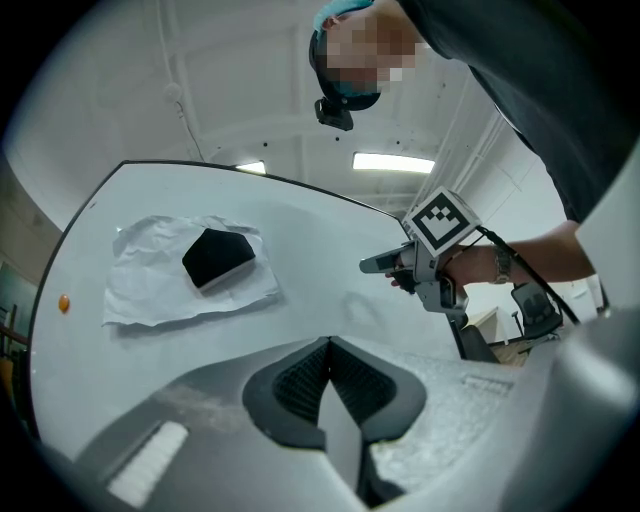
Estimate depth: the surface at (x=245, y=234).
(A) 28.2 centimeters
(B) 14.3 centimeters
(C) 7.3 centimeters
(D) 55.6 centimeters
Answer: A
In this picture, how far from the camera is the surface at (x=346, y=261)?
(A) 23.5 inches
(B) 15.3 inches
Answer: B
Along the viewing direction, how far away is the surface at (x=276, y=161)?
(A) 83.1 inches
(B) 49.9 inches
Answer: A
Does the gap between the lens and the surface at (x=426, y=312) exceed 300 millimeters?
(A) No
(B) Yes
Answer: B
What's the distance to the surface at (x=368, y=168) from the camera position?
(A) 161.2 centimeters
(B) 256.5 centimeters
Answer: A
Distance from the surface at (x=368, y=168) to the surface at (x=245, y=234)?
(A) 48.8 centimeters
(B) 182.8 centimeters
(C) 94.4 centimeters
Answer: B
